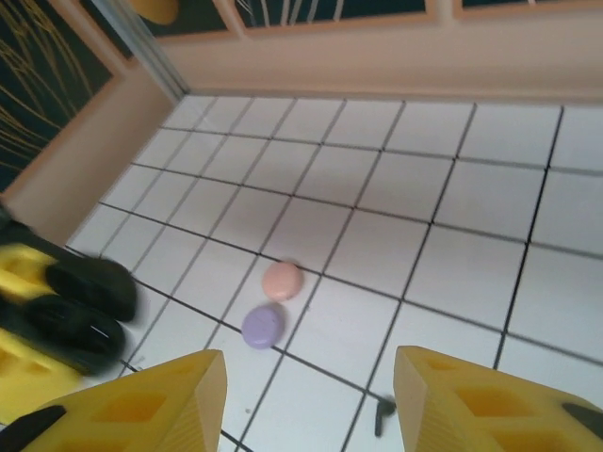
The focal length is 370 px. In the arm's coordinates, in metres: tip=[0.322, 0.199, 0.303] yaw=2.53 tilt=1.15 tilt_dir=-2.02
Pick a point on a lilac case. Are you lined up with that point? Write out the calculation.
Lilac case: at (263, 326)
Where the gripper would land if lowered vertically: below the picture
Gap right in the picture ≈ -0.149 m
Gap up in the picture ≈ 0.140 m
Picture right, in the arm's axes = (cos(yaw), sin(yaw)) = (cos(2.53), sin(2.53)) = (-0.819, 0.574)
Picture up, in the arm's axes = (-sin(yaw), cos(yaw)) = (-0.574, -0.819)
Move = gap right × picture right + gap up × picture up = -0.149 × (-0.819, 0.574) + 0.140 × (-0.574, -0.819) = (0.042, -0.200) m
New position = tip + move = (0.322, 0.199) + (0.042, -0.200) = (0.364, -0.001) m
Distance to move = √(0.042² + (-0.200)²) = 0.204 m
Lined up (within 0.02 m)? 0.204 ≥ 0.02, so no
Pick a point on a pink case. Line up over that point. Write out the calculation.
Pink case: at (282, 281)
Where the gripper would land if lowered vertically: below the picture
Gap right in the picture ≈ -0.128 m
Gap up in the picture ≈ 0.193 m
Picture right, in the arm's axes = (cos(yaw), sin(yaw)) = (cos(2.53), sin(2.53)) = (-0.819, 0.574)
Picture up, in the arm's axes = (-sin(yaw), cos(yaw)) = (-0.574, -0.819)
Move = gap right × picture right + gap up × picture up = -0.128 × (-0.819, 0.574) + 0.193 × (-0.574, -0.819) = (-0.006, -0.232) m
New position = tip + move = (0.322, 0.199) + (-0.006, -0.232) = (0.316, -0.033) m
Distance to move = √((-0.006)² + (-0.232)²) = 0.232 m
Lined up already (within 0.02 m)? 0.232 ≥ 0.02, so no
